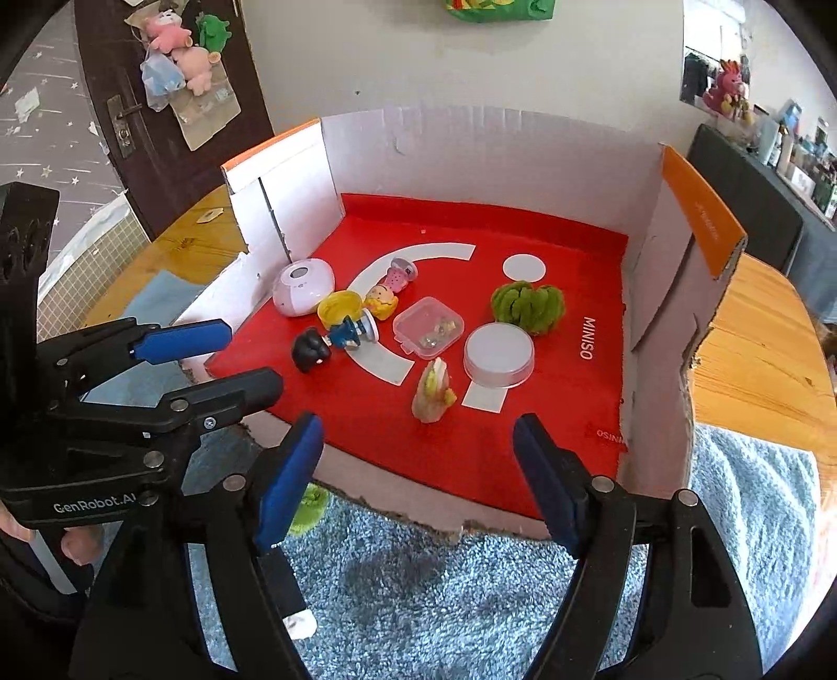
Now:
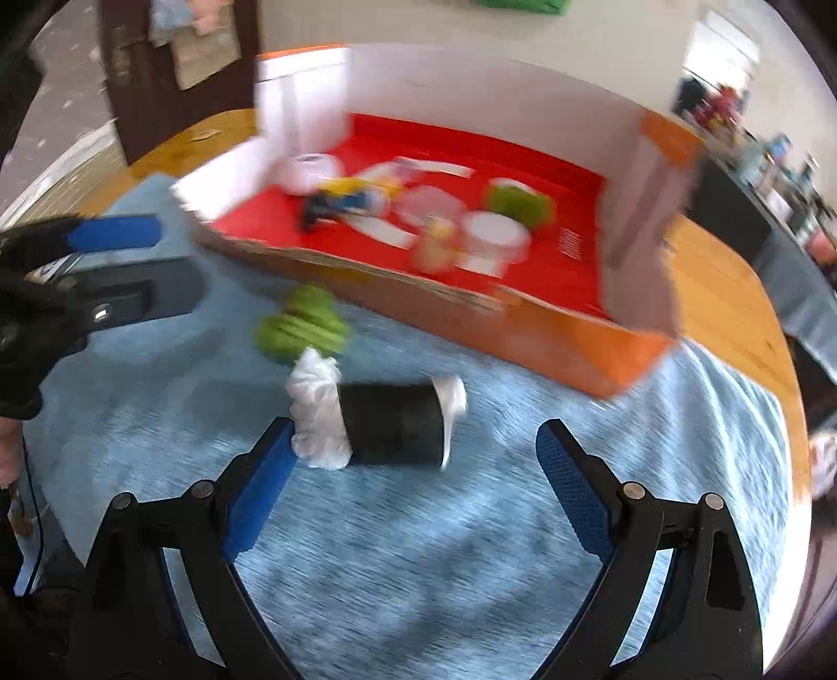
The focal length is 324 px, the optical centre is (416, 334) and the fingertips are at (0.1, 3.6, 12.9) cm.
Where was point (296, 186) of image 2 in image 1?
[289, 307]
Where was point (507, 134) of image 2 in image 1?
[511, 198]
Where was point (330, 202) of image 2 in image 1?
[322, 334]
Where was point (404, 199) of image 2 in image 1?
[399, 319]
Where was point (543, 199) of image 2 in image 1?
[550, 292]
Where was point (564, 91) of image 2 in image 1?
[568, 139]
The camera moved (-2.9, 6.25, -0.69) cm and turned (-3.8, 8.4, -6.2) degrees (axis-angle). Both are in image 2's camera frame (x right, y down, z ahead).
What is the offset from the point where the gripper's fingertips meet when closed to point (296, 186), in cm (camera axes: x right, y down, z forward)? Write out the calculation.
In image 1: (289, 307)
Lens distortion: too large to triangulate
Depth ≈ 19.8 cm
Right of the camera ≈ -8.4 cm
Down from the camera ≈ -10.3 cm
From the fingertips = (right, down, depth) − fingertips = (-8.4, -10.3, 19.8) − (0.1, 3.6, 12.9) = (-8.5, -13.9, 6.9) cm
If I closed now, would that point be between the fingertips? no
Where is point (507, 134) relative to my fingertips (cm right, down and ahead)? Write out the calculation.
In image 1: (511, 198)
Lens distortion: too large to triangulate
Depth ≈ 23.5 cm
Right of the camera ≈ 8.0 cm
Down from the camera ≈ -17.4 cm
From the fingertips = (right, down, depth) − fingertips = (8.0, -17.4, 23.5) − (0.1, 3.6, 12.9) = (7.9, -21.0, 10.6) cm
If I closed now, would that point be between the fingertips? no
